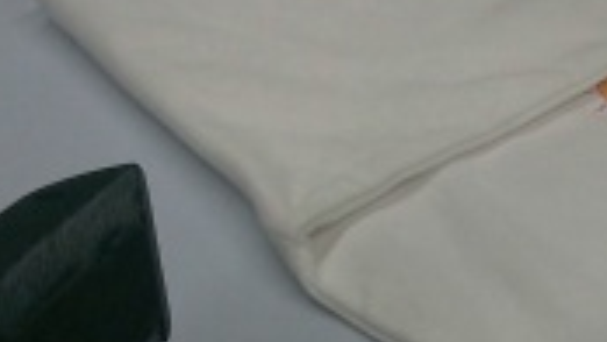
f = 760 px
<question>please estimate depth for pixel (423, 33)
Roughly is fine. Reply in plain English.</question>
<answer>The camera is separated from pixel (423, 33) by 25 cm.</answer>
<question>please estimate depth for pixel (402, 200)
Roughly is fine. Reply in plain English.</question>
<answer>The camera is separated from pixel (402, 200) by 20 cm.</answer>
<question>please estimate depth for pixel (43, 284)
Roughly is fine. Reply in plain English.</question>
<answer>The camera is separated from pixel (43, 284) by 7 cm.</answer>
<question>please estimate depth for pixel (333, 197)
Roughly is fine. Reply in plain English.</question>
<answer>The camera is separated from pixel (333, 197) by 20 cm.</answer>
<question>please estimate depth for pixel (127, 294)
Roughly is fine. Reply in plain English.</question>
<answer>The camera is separated from pixel (127, 294) by 8 cm.</answer>
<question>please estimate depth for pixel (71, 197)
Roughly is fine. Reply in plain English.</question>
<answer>The camera is separated from pixel (71, 197) by 8 cm.</answer>
